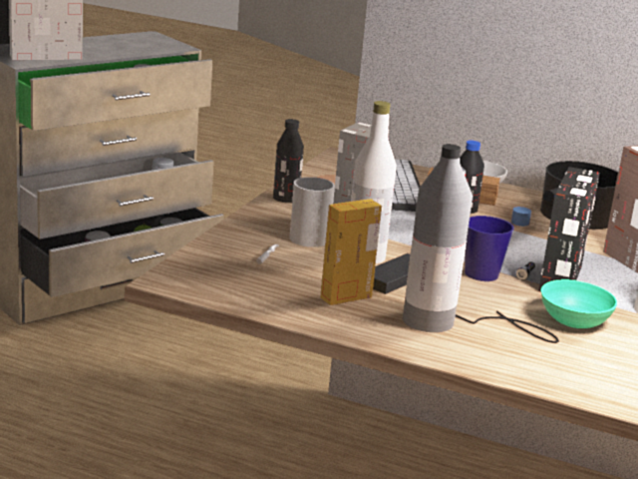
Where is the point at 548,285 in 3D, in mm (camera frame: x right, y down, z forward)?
(405, 82, 2038)

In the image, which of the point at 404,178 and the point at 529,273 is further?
the point at 404,178

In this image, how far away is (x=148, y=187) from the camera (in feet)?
11.495

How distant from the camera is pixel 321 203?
86.24 inches

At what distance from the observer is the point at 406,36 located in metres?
2.854

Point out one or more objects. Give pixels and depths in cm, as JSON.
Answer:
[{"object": "bowl", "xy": [578, 300], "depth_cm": 205.4}, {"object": "box", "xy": [569, 226], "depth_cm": 205.6}]

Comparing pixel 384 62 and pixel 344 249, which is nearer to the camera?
pixel 344 249

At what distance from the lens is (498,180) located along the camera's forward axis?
253.8 cm

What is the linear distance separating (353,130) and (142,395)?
4.149 ft

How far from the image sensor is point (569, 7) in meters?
2.679

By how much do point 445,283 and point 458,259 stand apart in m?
0.045

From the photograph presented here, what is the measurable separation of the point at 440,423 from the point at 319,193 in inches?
47.55

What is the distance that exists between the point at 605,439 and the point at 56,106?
174.5 centimetres

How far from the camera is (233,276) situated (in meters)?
2.066

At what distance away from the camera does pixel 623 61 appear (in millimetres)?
2672

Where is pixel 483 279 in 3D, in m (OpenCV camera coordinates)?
(0.305, 0.075, 2.138)

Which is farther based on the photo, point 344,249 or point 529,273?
point 529,273

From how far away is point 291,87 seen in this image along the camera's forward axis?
6.307 meters
